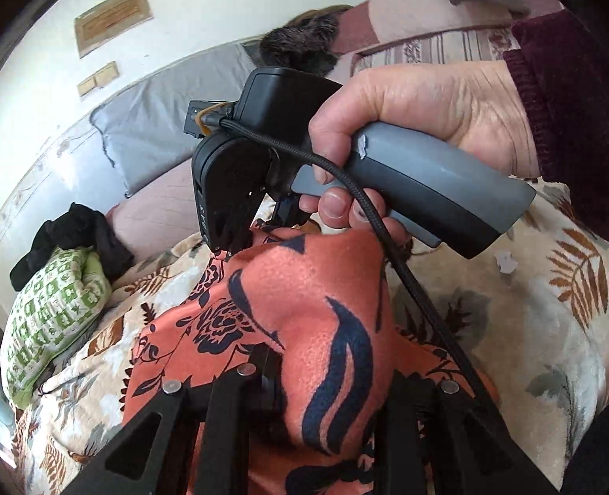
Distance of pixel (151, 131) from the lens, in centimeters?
56.4
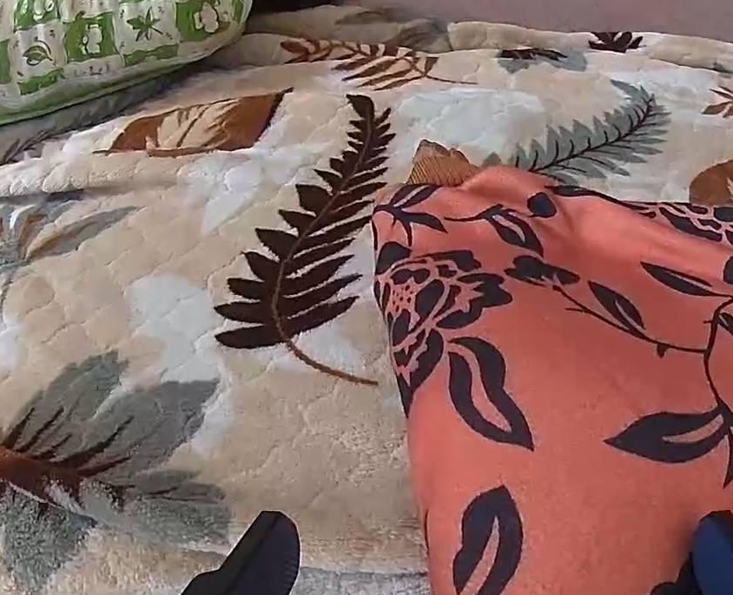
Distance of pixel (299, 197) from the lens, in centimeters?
29.1
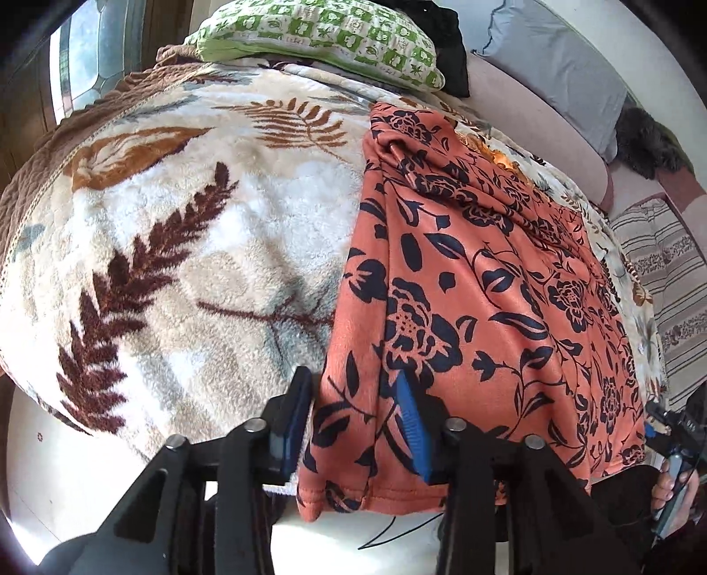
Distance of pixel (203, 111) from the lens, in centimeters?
21.8
